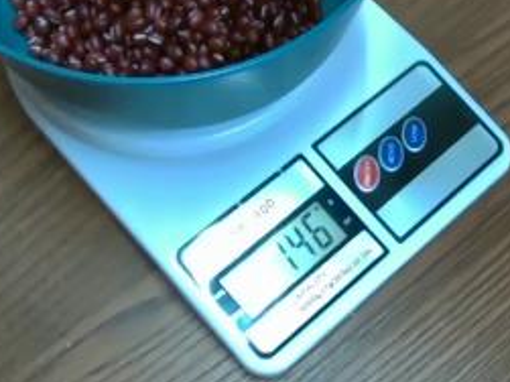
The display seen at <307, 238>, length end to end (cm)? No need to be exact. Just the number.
5

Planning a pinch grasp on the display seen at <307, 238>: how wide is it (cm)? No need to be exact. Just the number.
2

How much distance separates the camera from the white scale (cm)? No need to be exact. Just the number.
27

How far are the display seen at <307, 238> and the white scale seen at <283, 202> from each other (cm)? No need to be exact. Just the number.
2

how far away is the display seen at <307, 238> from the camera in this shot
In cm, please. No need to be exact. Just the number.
27

